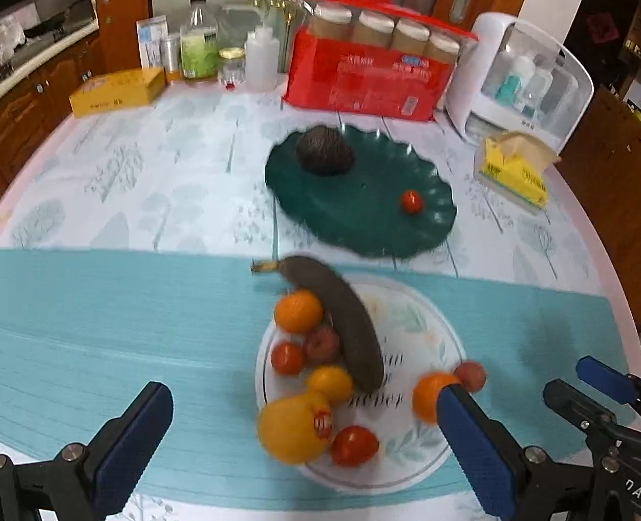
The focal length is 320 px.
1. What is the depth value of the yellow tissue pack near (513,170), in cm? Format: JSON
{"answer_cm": 43.1}
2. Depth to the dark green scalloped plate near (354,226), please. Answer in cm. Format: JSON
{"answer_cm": 34.8}
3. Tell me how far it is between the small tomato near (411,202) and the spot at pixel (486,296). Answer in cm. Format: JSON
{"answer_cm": 14.2}
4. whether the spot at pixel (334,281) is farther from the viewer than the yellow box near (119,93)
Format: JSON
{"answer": false}
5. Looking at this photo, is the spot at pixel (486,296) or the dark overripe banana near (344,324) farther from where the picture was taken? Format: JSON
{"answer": "spot at pixel (486,296)"}
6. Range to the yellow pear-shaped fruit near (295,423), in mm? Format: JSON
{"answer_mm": 179}
